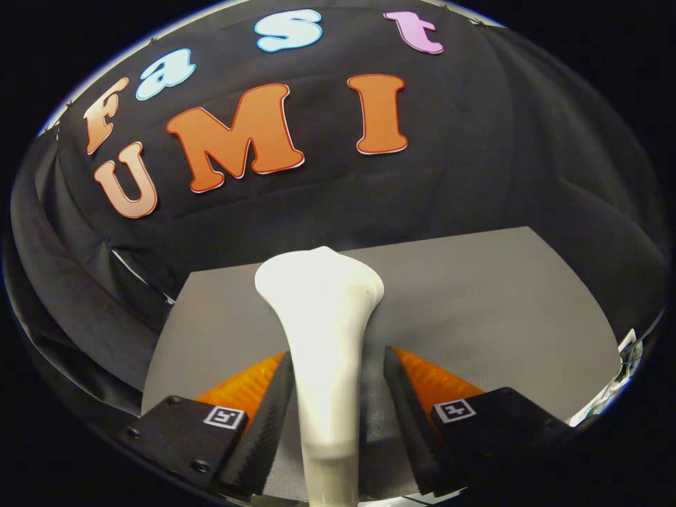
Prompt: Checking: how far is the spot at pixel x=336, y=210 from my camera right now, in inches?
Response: Close to 31.1 inches.

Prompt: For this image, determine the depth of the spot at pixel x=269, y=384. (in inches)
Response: Its depth is about 3.9 inches.

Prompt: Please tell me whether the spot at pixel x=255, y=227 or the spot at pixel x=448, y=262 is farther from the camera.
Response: That would be the spot at pixel x=255, y=227.

